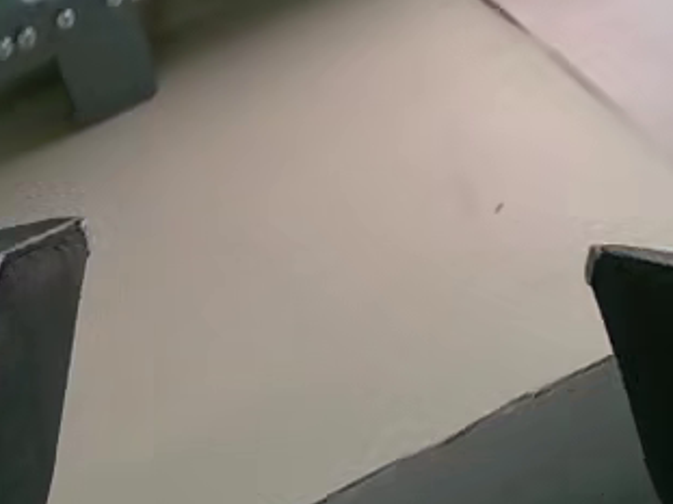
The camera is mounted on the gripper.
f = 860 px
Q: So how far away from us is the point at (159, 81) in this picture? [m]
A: Roughly 0.371 meters
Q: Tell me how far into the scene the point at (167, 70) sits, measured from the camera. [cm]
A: Roughly 37.5 centimeters
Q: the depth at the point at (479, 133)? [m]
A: Roughly 0.345 meters
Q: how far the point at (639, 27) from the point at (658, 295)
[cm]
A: Roughly 33.8 centimeters
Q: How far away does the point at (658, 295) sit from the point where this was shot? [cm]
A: Roughly 9.1 centimeters
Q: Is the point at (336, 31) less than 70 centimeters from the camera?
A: Yes
